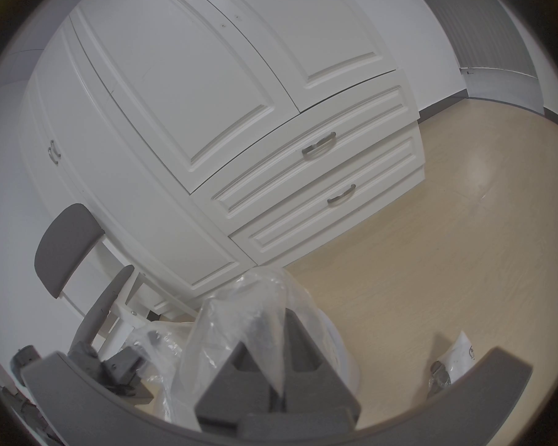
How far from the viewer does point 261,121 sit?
37.9cm

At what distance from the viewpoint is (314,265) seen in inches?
22.51

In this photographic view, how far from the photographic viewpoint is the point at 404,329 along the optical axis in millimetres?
262

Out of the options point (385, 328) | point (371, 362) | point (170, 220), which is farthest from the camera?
point (170, 220)

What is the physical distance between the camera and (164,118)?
32.9cm

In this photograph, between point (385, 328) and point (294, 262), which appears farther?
point (294, 262)

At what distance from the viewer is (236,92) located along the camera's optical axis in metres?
0.33

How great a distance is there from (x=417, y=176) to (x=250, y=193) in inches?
25.88

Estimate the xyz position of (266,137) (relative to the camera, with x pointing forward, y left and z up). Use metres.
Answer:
(0.392, 0.031, 0.225)

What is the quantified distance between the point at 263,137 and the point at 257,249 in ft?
1.24

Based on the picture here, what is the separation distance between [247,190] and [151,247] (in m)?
0.46

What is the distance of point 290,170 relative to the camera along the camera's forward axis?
0.44 meters

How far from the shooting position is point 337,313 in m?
0.39

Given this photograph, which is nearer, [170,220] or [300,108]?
[300,108]

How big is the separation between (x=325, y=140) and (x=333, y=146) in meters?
0.04

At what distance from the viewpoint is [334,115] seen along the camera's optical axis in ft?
1.23

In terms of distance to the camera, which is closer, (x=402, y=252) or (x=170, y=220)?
(x=402, y=252)

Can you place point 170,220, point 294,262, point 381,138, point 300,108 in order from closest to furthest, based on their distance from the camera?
point 300,108 < point 381,138 < point 170,220 < point 294,262

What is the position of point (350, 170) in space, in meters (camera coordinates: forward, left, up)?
(0.468, -0.226, 0.165)

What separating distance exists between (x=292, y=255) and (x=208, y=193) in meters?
0.39

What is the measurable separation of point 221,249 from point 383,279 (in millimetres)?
537

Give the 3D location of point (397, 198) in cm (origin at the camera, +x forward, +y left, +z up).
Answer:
(55.6, -48.1, 10.2)

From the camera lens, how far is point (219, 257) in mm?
580
